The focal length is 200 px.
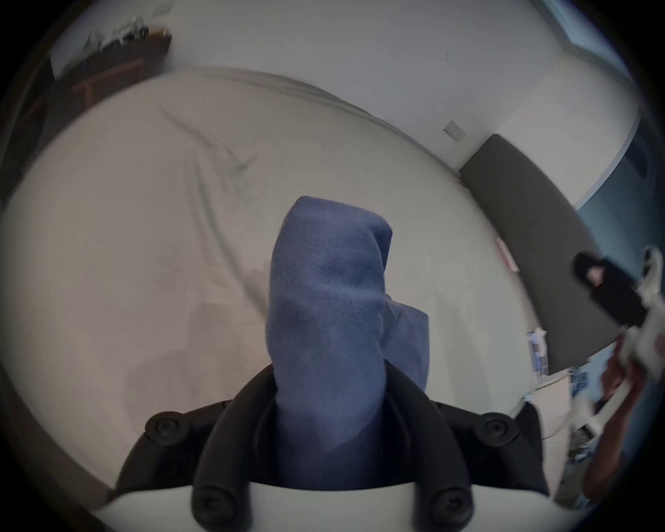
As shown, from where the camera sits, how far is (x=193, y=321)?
14.7 cm

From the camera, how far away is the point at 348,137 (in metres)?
0.531

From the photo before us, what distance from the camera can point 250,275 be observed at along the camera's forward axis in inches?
7.67

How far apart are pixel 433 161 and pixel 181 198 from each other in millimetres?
1246

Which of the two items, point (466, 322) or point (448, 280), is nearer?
point (466, 322)

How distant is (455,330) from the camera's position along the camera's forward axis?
11.43 inches

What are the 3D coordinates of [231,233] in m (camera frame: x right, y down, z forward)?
(-0.118, -0.039, 0.208)

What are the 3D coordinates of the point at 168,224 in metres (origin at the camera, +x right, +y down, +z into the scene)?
(-0.192, -0.050, 0.174)

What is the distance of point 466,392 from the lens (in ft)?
0.756

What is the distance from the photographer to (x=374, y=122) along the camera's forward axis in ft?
2.810

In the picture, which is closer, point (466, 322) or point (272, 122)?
point (466, 322)

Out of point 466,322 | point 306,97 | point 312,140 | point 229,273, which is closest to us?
point 229,273

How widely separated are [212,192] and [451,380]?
1.443ft

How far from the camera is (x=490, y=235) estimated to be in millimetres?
786

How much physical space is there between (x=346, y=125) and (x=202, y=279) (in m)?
0.718

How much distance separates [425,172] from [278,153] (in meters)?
0.656

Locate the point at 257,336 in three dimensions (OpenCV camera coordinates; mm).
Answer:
(-70, 65, 168)

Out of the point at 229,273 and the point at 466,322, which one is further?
the point at 466,322

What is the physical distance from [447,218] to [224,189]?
0.593 meters

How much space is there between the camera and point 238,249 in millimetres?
203

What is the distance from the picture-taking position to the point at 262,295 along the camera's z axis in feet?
0.625

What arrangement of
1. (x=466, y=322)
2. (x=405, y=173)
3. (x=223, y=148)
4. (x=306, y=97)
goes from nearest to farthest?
(x=223, y=148) < (x=466, y=322) < (x=405, y=173) < (x=306, y=97)

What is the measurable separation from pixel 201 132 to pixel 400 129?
123.7cm
